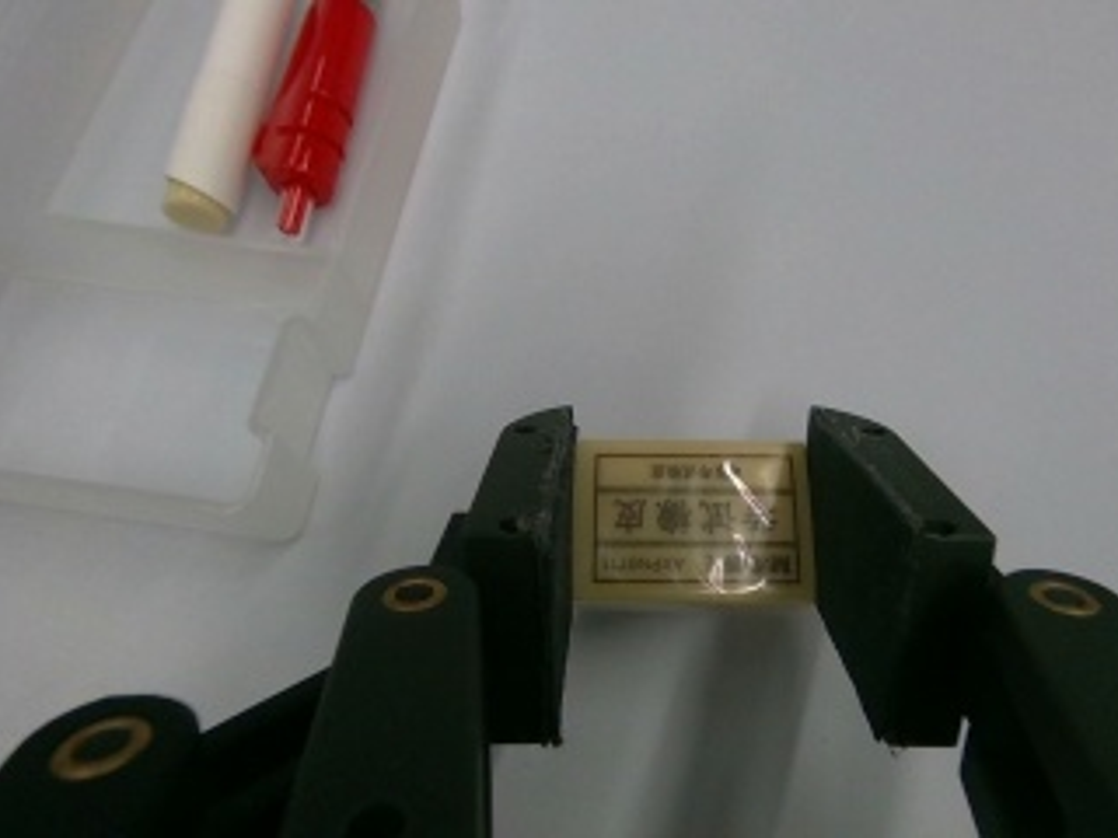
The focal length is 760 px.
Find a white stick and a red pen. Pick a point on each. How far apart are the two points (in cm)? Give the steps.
White stick: at (225, 106), depth: about 14.0 cm
Red pen: at (312, 106), depth: about 14.1 cm
Gap across the image: about 1.6 cm
Depth gap = 14.1 - 14.0 = 0.1 cm
Total distance = sqrt(gap across the image^2 + depth gap^2) = sqrt(1.6^2 + 0.1^2) = 1.6 cm
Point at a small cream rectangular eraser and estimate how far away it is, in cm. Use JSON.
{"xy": [690, 518], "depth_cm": 9.4}
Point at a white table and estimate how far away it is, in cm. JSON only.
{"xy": [966, 263], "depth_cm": 14.0}
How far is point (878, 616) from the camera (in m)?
0.079
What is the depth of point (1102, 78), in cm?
15.6
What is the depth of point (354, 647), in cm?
6.2
